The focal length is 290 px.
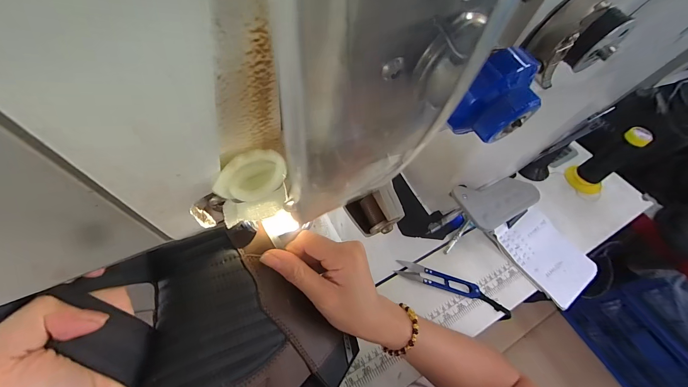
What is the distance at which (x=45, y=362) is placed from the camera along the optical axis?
0.466 ft

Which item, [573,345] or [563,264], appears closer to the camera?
[563,264]

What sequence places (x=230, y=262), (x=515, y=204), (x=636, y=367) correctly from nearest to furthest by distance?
(x=230, y=262)
(x=515, y=204)
(x=636, y=367)

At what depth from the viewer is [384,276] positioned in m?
0.428

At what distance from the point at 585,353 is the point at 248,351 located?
175.9cm

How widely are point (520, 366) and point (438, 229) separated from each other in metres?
1.433

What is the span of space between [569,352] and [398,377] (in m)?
1.512

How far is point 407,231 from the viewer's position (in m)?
0.455

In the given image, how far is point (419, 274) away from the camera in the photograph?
1.399ft

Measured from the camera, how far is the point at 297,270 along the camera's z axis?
22.5 centimetres

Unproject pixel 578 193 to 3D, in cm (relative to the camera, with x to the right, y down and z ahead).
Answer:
(45.1, 0.0, 56.2)

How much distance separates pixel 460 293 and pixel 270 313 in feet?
0.974

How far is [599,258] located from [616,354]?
1069 mm

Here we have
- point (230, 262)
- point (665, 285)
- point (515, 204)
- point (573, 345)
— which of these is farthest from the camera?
point (573, 345)

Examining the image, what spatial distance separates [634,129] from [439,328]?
1.581ft

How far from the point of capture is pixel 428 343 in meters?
0.288

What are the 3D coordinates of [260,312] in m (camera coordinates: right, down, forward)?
(-0.063, 0.090, 0.220)

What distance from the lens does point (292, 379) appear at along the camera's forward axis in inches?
8.68

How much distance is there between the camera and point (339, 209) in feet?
1.482

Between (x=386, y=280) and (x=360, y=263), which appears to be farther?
(x=386, y=280)

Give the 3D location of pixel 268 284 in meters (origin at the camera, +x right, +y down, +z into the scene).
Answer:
(-0.060, 0.072, 0.230)

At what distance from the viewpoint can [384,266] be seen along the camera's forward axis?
1.415ft

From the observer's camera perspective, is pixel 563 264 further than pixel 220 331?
Yes
